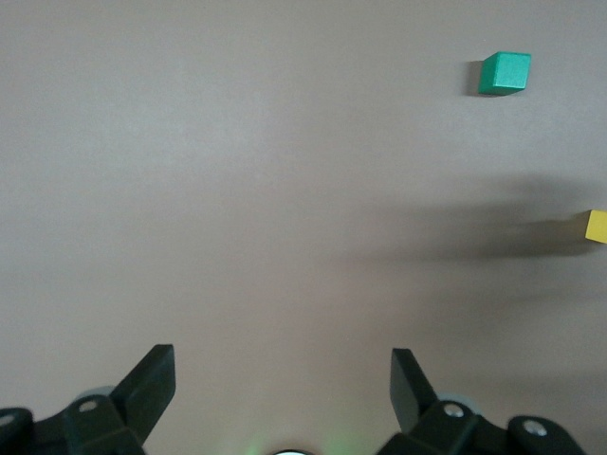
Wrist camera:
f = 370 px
Of the green cube near (x=505, y=72) and the spot at pixel (x=166, y=341), the one in front from the camera's view is the green cube near (x=505, y=72).
Of the spot at pixel (x=420, y=426) and the spot at pixel (x=74, y=334), the one in front from the camera's view is the spot at pixel (x=420, y=426).
The distance between the lens and the spot at pixel (x=448, y=43) is 57 centimeters.
From where the picture was taken, the spot at pixel (x=499, y=276) is about 64 centimeters away.
By my estimate, the spot at pixel (x=399, y=176) is 61 centimeters from the camera.
In camera coordinates, the spot at pixel (x=443, y=57) has a depth of 57 centimeters.
The Euclidean distance from the spot at pixel (x=420, y=426) to the green cube near (x=505, y=72) measures 58 centimeters.
